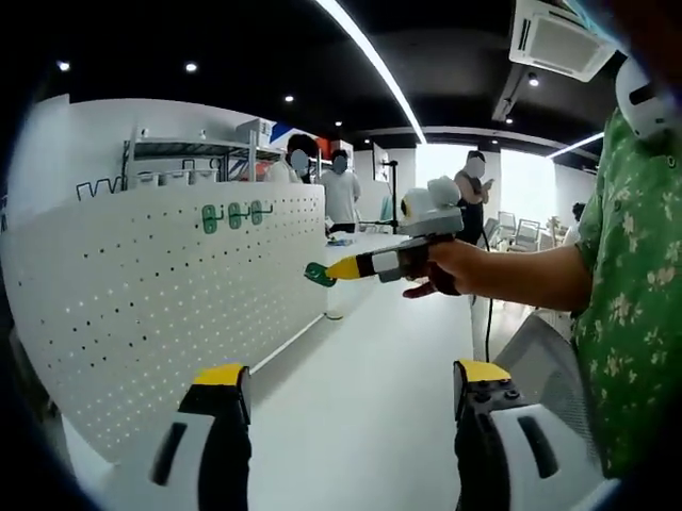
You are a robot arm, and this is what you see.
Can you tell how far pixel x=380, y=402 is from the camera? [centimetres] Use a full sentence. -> From where the picture was taken, pixel x=380, y=402 is about 33.8 cm away.
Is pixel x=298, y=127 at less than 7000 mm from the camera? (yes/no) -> yes
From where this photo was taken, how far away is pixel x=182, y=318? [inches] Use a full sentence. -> In camera coordinates, pixel x=182, y=318 has a depth of 10.4 in.
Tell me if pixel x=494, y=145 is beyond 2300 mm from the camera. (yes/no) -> yes
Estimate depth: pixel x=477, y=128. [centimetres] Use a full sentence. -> The depth of pixel x=477, y=128 is 360.4 cm.
